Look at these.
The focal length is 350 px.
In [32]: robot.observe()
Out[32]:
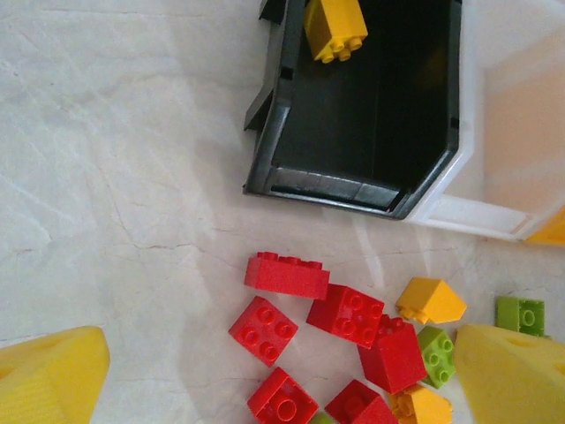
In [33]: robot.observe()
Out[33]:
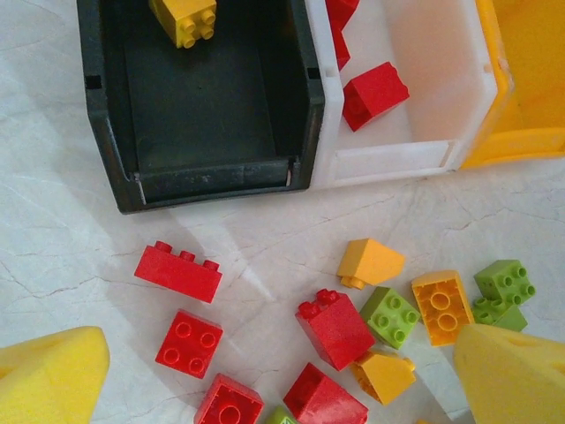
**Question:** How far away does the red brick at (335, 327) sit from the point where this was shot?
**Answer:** roughly 0.223 m

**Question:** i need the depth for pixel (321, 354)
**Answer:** roughly 0.239 m

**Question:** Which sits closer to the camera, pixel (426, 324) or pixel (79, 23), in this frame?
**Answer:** pixel (79, 23)

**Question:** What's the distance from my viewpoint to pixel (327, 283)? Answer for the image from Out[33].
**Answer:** roughly 0.259 m

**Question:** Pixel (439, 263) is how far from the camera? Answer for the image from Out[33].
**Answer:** roughly 0.284 m

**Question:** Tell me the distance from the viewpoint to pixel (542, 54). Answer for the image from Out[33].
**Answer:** roughly 0.298 m

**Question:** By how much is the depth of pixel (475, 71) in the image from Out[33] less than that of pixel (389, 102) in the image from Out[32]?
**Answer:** 0.049 m

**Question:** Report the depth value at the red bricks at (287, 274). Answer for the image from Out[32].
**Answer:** roughly 0.217 m

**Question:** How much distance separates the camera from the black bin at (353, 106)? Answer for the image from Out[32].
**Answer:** roughly 0.283 m

